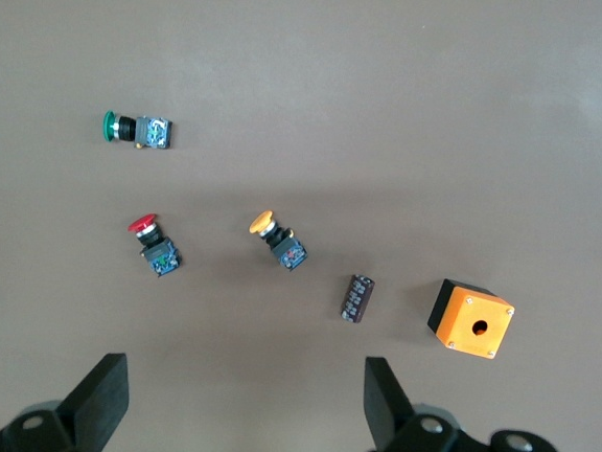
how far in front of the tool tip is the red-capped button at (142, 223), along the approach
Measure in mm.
approx. 359 millimetres
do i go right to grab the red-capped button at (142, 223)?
nope
